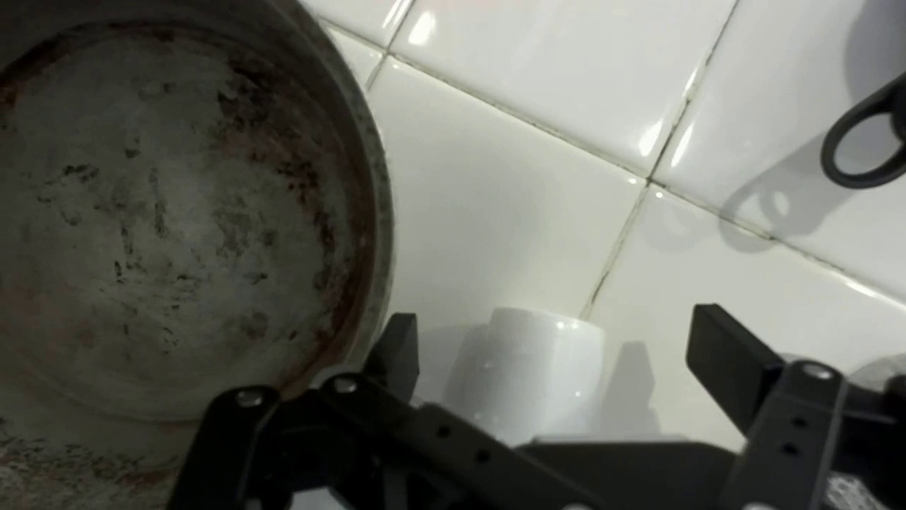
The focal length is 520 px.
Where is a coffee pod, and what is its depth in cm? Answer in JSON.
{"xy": [532, 372], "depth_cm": 18.3}
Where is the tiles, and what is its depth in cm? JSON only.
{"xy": [495, 212], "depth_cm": 19.3}
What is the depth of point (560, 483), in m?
0.075
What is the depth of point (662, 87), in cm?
19.6
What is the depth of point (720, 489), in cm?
8.0
